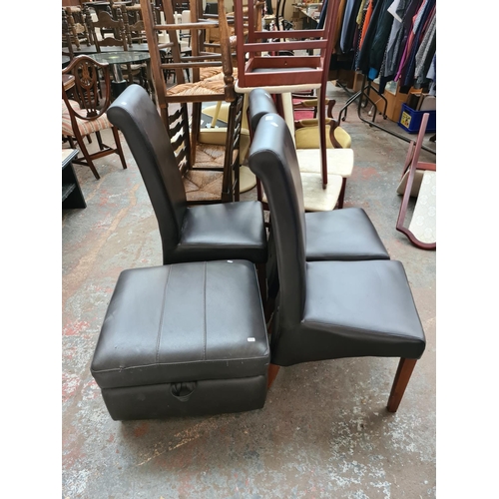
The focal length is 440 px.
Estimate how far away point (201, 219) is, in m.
1.76
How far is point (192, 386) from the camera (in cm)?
135.7
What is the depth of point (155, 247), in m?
2.25
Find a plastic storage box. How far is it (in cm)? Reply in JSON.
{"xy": [415, 120], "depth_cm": 338.7}
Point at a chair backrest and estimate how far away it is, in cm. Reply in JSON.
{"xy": [282, 211], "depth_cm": 115.7}
